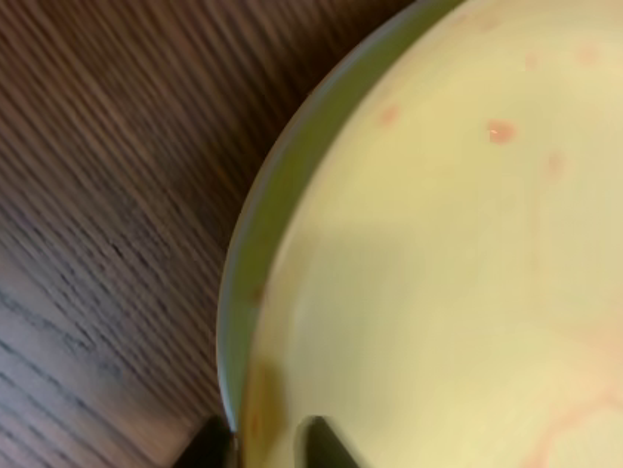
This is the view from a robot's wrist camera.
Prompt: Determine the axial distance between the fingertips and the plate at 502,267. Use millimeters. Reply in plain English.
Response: The plate at 502,267 lies ahead of the gripper tips, along the gripper axis, by 55 mm.

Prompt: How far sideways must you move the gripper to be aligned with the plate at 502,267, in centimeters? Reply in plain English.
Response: The lateral move that lines the hand up with the plate at 502,267 is 6.9 cm right.

